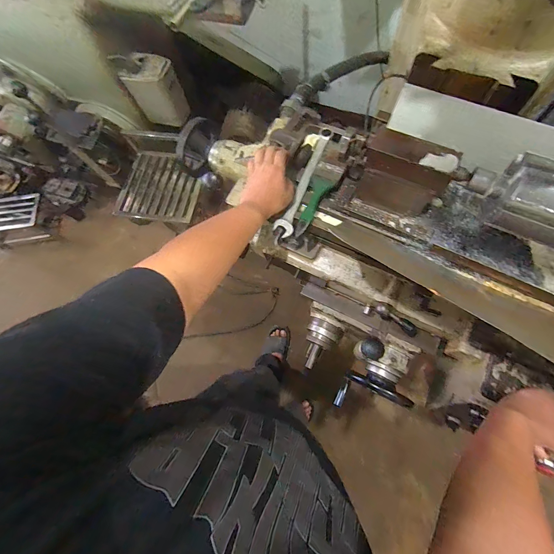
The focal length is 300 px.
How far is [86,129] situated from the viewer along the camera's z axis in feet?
3.76

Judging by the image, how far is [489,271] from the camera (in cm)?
49.6

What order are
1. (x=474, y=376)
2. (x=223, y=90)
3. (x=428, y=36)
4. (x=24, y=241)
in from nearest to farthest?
(x=474, y=376)
(x=428, y=36)
(x=223, y=90)
(x=24, y=241)

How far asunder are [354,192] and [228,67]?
63.08 inches

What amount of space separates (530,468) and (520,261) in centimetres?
32.1

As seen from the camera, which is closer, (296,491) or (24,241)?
(296,491)

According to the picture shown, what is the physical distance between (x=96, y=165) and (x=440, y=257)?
1.40 metres

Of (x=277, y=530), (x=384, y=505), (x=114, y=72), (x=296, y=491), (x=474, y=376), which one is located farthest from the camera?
(x=384, y=505)

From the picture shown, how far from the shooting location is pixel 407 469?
137.7cm

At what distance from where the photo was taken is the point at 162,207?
122.6cm

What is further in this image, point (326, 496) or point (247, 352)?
point (247, 352)

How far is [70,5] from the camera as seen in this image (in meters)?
0.88

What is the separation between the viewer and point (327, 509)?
36.4 cm

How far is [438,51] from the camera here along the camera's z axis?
65.1cm

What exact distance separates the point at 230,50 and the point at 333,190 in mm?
1504

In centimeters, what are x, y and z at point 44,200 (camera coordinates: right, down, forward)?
(-153.6, -52.0, 202.5)

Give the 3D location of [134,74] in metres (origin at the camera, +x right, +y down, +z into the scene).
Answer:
(-0.521, -0.749, 1.069)

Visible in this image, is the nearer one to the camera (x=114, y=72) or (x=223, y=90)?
(x=114, y=72)

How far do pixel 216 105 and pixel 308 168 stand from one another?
1.58 m

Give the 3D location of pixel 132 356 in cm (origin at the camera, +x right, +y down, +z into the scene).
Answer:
(-12.1, 6.6, 26.5)

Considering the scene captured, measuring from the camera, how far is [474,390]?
549mm

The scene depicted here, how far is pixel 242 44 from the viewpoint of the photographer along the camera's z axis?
1549mm
